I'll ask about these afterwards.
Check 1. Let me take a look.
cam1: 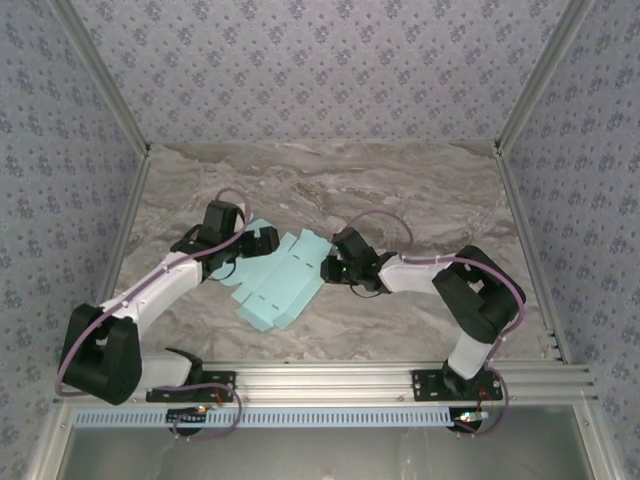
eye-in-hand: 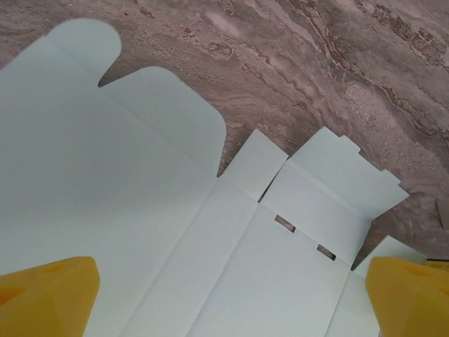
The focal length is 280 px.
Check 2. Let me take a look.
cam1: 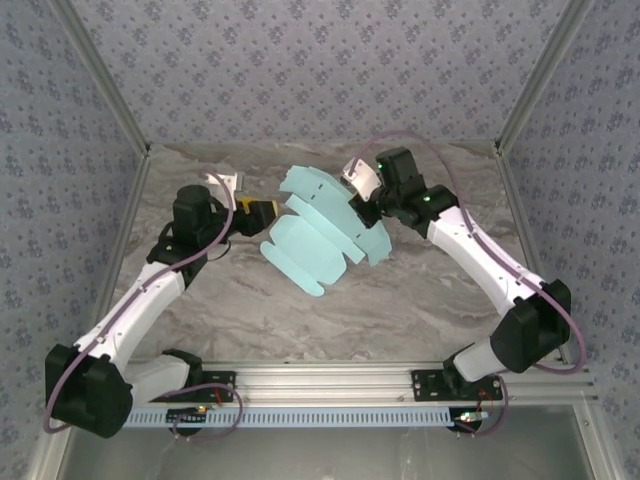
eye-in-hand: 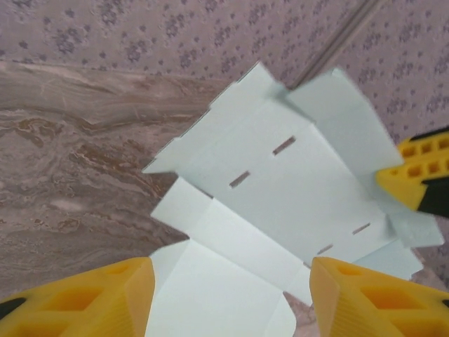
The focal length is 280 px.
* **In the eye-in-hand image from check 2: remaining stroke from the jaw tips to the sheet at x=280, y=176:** 13.4 cm
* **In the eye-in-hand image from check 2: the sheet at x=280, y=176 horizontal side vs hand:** Right
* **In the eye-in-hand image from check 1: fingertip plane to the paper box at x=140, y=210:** 8.7 cm
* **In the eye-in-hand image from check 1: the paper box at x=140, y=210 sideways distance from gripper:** 6.2 cm left
